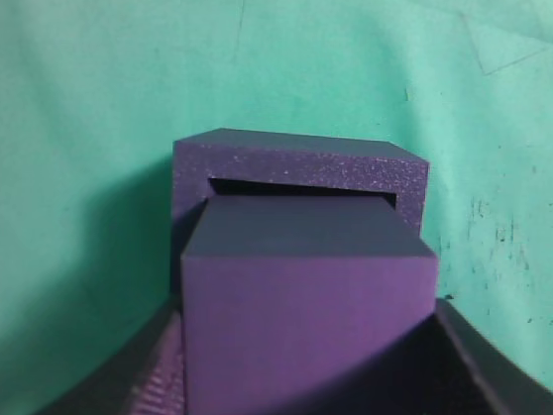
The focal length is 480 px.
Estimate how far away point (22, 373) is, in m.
0.254
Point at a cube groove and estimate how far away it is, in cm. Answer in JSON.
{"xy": [298, 190], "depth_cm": 16.2}
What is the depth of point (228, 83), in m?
0.228
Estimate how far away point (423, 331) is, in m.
0.107
